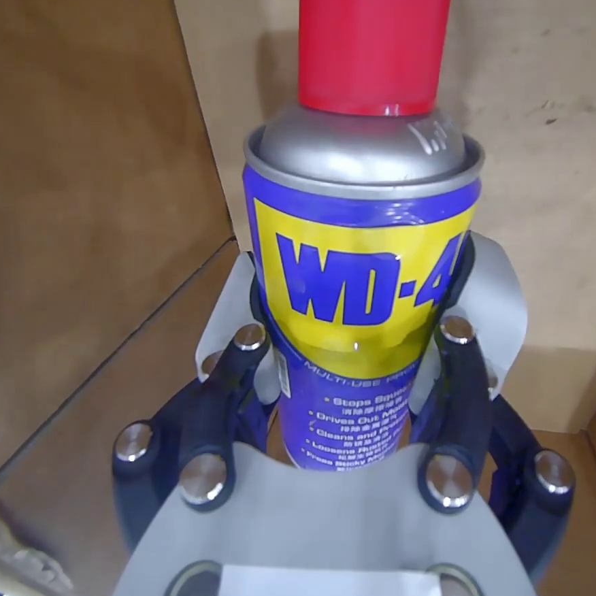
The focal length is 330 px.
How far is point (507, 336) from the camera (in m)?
0.086
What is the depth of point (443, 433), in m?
0.064
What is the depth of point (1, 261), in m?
0.076
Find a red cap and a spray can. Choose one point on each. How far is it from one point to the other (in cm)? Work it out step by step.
Red cap: at (374, 14), depth ≈ 6.0 cm
Spray can: at (362, 184), depth ≈ 6.6 cm
Gap across the image ≈ 3.2 cm
Depth gap = 6.6 - 6.0 = 0.6 cm
Distance = √(gap across the image² + depth gap²) = √(3.2² + 0.6²) = 3.3 cm
